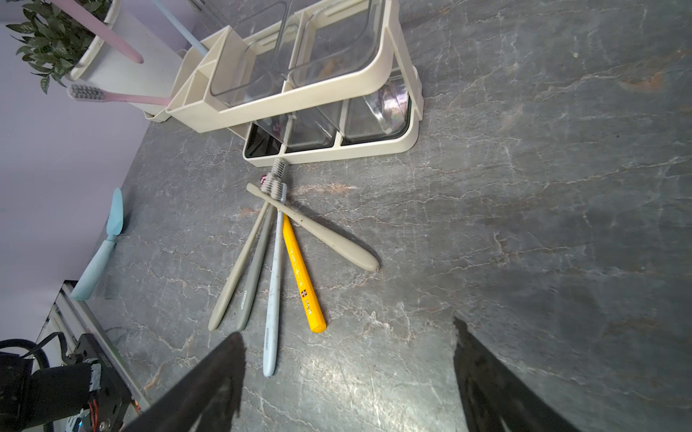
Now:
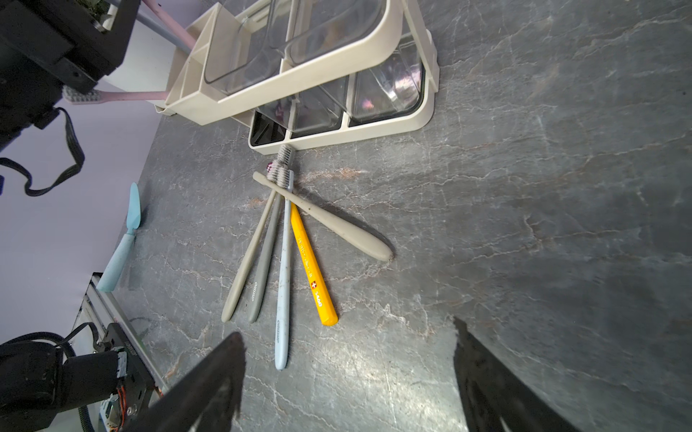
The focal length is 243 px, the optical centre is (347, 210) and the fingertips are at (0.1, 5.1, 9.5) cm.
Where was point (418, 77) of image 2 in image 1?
[405, 106]
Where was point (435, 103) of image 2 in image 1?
[420, 129]
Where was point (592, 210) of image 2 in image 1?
[549, 229]
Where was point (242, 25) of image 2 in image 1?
[249, 47]
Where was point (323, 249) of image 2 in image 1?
[314, 259]
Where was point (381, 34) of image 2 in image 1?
[375, 69]
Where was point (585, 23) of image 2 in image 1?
[543, 72]
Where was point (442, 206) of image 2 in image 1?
[424, 221]
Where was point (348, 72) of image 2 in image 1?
[344, 98]
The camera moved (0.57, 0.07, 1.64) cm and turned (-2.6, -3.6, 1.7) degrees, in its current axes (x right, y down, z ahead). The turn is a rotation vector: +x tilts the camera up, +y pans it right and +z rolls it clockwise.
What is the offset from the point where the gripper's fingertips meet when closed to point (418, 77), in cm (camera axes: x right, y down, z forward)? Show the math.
In image 1: (405, 106)
Lens distortion: small, but non-square pixels can throw off triangulation
Estimated depth ~ 19.6 cm
Right of the camera ~ 5.7 cm
Down from the camera ~ -9.9 cm
From the fingertips = (right, down, depth) - fingertips = (5.7, -9.9, 19.6) - (0.1, 5.1, 9.5) = (5.6, -15.0, 10.1) cm
Would closing now pinch that exact spot? no
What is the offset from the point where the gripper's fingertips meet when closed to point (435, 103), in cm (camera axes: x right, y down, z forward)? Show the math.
In image 1: (420, 129)
Lens distortion: small
Corrected for the turn = (420, 129) rotated by (2.6, 3.6, -1.7) degrees = (436, 112)
Parallax in y = 112 - 103 = 9 px, too small to triangulate
Estimated depth ~ 20.8 cm
Right of the camera ~ 7.6 cm
Down from the camera ~ -8.5 cm
From the fingertips = (right, down, depth) - fingertips = (7.6, -8.5, 20.8) - (0.1, 5.1, 9.5) = (7.5, -13.6, 11.3) cm
Would closing now pinch that exact spot? no
